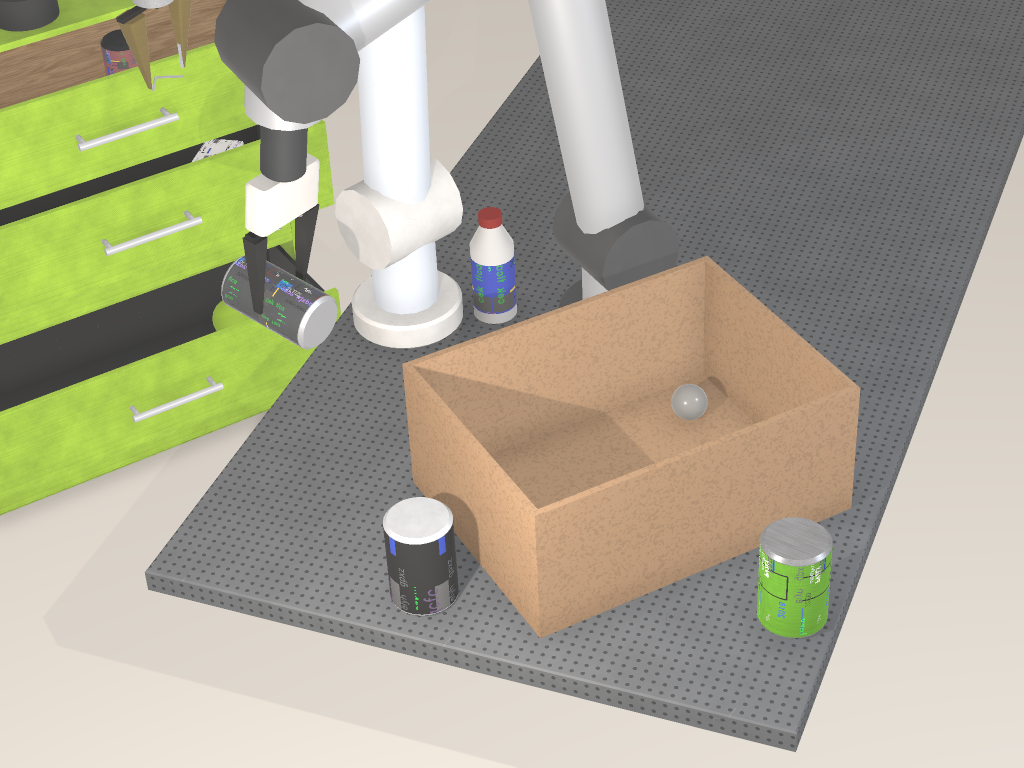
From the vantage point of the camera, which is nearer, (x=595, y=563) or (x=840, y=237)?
(x=595, y=563)

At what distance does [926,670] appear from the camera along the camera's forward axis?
3078 millimetres

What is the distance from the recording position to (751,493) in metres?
2.215

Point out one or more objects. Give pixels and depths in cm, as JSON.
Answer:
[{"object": "bottle", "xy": [493, 269], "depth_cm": 257.4}]

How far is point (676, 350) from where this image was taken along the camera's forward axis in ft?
8.109

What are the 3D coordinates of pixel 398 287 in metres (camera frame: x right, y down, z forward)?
(-0.141, -0.120, 2.564)

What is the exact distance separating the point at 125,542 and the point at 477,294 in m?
1.043

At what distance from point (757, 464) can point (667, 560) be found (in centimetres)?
14.0

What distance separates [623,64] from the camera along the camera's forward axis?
123.99 inches

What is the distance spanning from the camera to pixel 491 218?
100.29 inches

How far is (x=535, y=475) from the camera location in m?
2.378

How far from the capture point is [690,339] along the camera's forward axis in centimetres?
247.3

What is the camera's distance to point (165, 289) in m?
3.492

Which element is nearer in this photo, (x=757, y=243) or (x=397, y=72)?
(x=397, y=72)

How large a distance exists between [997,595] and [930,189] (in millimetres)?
721

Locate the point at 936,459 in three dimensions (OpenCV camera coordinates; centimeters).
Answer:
(71.3, 12.7, 346.5)

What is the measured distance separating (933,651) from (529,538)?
1.206 metres
